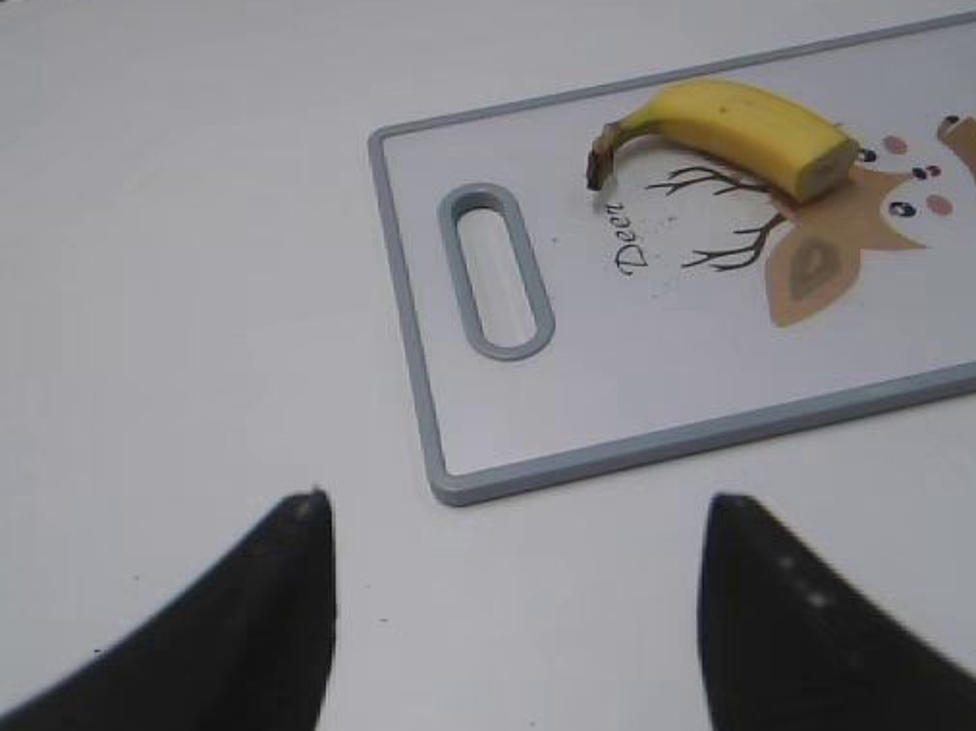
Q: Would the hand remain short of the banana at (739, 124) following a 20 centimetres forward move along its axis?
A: Yes.
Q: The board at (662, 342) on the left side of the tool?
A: No.
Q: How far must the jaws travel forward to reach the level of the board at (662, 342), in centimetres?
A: 27.7
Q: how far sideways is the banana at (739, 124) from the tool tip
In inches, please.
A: right 4.4
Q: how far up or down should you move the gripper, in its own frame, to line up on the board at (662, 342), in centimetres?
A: down 8.4
